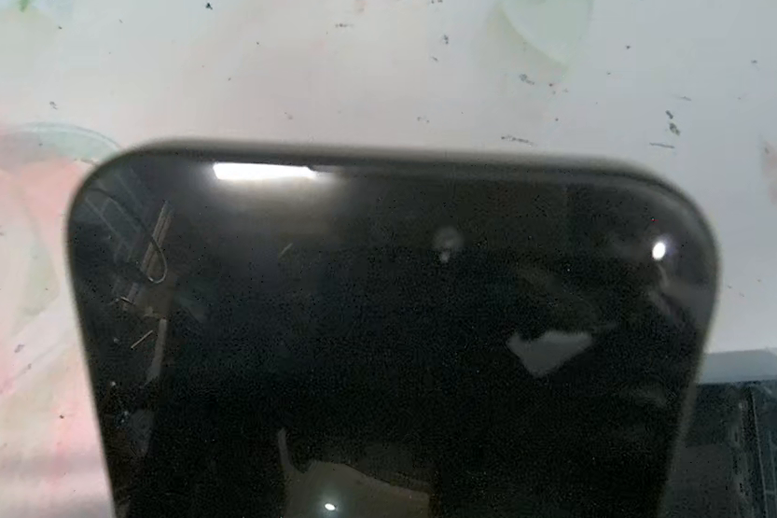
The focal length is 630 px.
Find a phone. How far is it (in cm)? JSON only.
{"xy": [395, 348], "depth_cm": 7.0}
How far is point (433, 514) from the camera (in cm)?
7.9
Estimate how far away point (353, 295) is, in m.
0.07
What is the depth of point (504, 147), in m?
0.23
